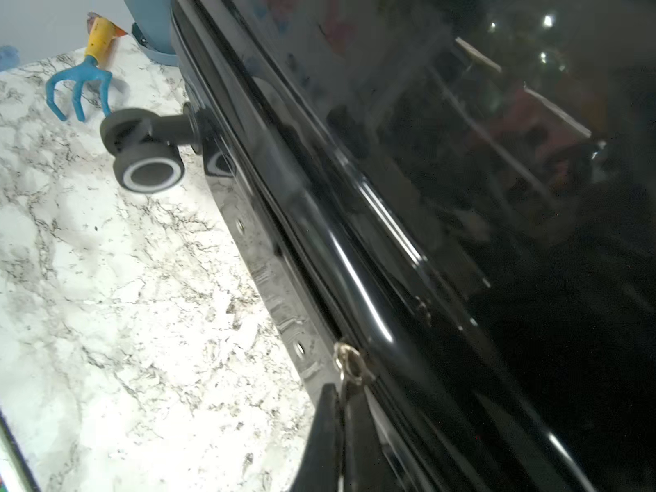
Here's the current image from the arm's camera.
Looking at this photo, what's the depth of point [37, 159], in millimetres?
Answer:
350 millimetres
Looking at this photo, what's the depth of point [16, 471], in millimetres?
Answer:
227 millimetres
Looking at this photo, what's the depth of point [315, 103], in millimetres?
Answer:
90 millimetres
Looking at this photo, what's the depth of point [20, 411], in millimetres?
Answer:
243 millimetres
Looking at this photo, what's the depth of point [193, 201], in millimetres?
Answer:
355 millimetres
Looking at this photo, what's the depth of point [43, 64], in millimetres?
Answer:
422 millimetres
